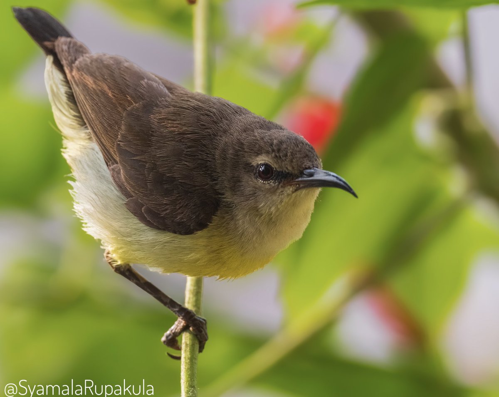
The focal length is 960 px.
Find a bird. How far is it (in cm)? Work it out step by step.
Pixel: (172, 169)
Endpoints: (12, 9), (277, 251)
Size in pixels = √((277 − 12)² + (251 − 9)²) = 359 px
Real size ≈ 7.6 cm
Depth = focal length × real size ÷ size in pixels = 960 × 7.6 ÷ 359 = 20.3 cm
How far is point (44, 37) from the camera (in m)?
0.224
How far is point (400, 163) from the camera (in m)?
0.242
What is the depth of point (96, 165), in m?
0.219
